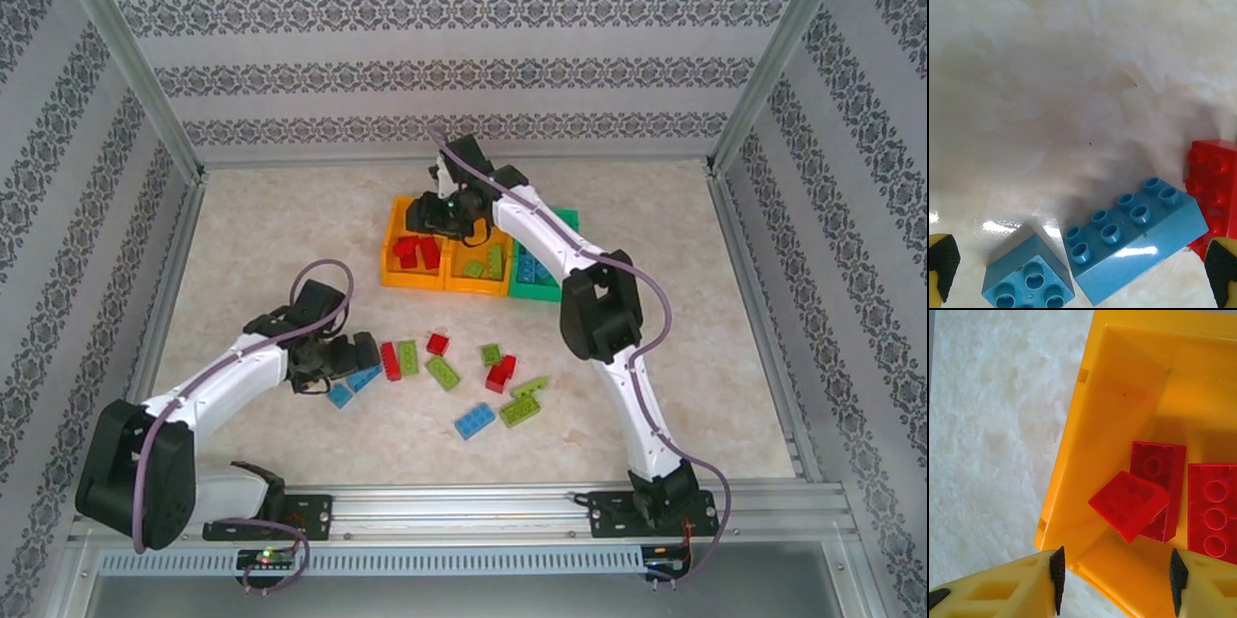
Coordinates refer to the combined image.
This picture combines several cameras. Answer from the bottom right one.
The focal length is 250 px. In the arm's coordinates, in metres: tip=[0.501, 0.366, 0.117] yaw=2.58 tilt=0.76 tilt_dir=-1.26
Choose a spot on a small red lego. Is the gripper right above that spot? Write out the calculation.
Small red lego: at (1128, 502)
Where the gripper would land: (1188, 524)
Offset right in the picture ~ -0.030 m
Offset up in the picture ~ 0.013 m
Picture right, in the arm's axes = (cos(yaw), sin(yaw)) = (cos(2.58), sin(2.58)) = (-0.846, 0.533)
Picture up, in the arm's axes = (-sin(yaw), cos(yaw)) = (-0.533, -0.846)
Move = offset right * picture right + offset up * picture up = -0.030 * (-0.846, 0.533) + 0.013 * (-0.533, -0.846) = (0.018, -0.027) m
Target = tip + move = (0.501, 0.366) + (0.018, -0.027) = (0.519, 0.339) m
Distance to move = sqrt(0.018**2 + (-0.027)**2) = 0.032 m
Lined up (within 0.02 m)? 0.032 >= 0.02, so no
